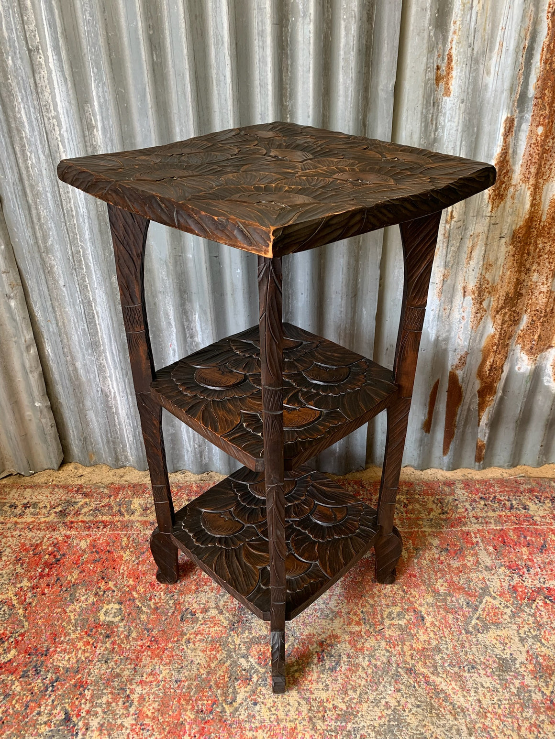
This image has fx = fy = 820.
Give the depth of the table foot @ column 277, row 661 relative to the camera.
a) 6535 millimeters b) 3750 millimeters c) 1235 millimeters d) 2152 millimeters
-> c)
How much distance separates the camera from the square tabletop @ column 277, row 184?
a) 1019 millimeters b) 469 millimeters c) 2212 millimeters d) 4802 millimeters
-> a)
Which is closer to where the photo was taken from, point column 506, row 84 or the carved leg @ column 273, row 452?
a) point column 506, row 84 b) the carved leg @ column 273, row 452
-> b)
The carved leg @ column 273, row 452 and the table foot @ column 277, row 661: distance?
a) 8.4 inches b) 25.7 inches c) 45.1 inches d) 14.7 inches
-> d)
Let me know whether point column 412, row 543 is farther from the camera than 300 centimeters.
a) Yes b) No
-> b)
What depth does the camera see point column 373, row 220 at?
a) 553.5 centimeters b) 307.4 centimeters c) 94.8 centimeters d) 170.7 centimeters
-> c)
